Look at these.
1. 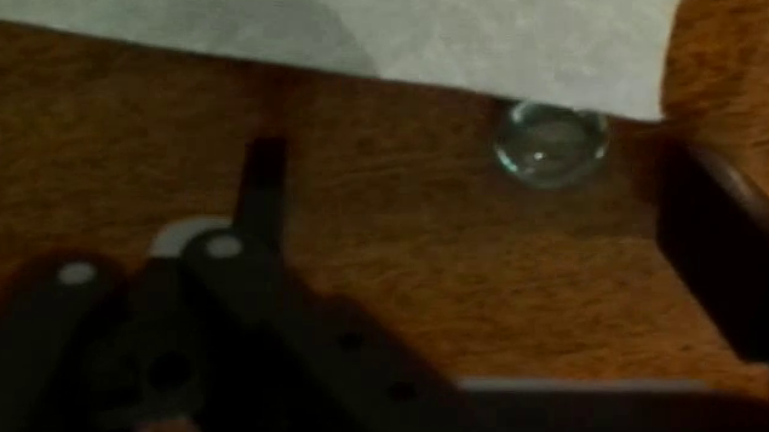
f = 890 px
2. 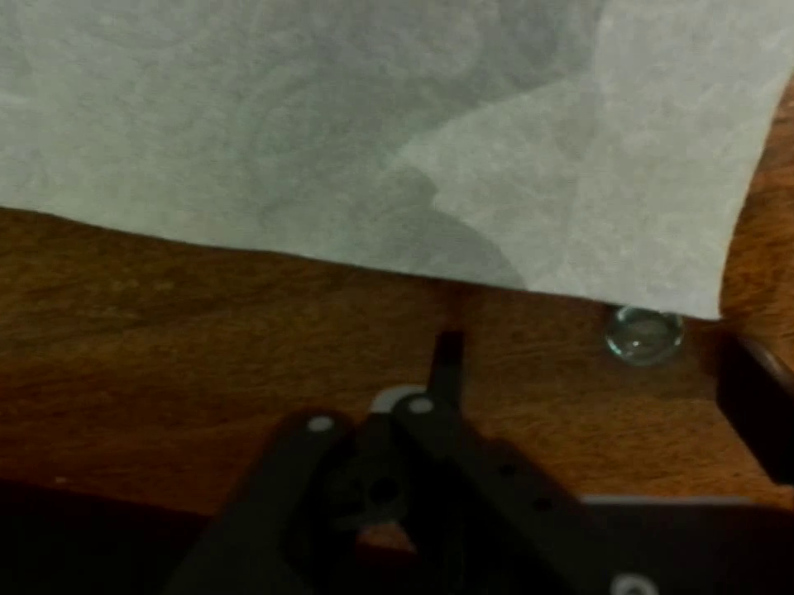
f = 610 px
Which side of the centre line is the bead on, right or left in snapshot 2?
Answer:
Right.
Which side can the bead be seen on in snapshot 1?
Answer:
Right.
